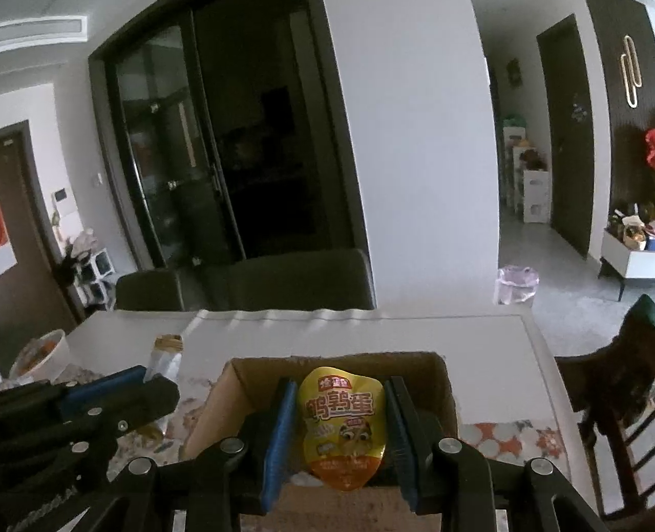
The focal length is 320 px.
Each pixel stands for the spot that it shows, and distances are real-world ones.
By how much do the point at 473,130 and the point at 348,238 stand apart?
2.536ft

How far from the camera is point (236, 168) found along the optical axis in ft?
5.164

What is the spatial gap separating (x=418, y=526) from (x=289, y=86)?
163.0 centimetres

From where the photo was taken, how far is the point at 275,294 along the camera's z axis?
741mm

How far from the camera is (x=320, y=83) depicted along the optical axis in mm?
1250

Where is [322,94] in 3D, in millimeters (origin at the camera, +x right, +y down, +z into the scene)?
(-27, -774, 1272)

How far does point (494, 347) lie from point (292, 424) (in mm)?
475

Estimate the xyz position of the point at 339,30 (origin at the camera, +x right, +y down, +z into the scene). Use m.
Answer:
(0.037, -0.961, 1.021)

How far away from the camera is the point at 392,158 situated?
121.1 cm

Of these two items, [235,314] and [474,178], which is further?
[474,178]

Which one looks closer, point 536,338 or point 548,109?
point 536,338

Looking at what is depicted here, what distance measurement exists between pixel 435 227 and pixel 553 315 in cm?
102.4

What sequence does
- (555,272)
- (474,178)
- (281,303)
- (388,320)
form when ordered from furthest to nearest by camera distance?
(555,272), (474,178), (281,303), (388,320)

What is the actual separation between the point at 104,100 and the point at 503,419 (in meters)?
2.384

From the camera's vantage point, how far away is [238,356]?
23.19 inches

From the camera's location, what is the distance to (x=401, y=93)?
1089 mm

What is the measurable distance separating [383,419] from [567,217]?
125.52 inches

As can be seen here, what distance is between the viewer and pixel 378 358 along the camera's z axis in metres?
0.296

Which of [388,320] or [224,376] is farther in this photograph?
[388,320]

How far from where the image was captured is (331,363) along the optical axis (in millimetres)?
305

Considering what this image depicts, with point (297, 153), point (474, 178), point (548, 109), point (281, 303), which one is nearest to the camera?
point (281, 303)

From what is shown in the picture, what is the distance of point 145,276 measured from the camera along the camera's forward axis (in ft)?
2.928

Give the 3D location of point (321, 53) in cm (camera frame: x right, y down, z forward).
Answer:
(-3.2, -88.0, 108.8)
